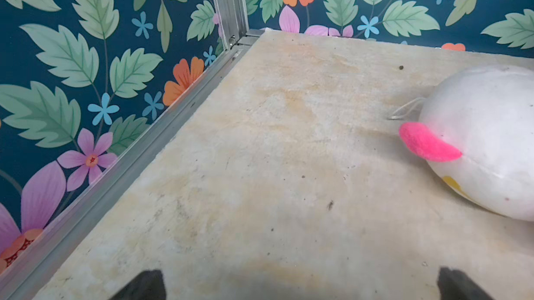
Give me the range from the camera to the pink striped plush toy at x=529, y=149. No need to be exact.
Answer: 6 in
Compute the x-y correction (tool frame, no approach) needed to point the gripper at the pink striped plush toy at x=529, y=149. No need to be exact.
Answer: right 5 in, up 0 in
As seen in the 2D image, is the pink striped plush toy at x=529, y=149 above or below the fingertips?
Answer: above
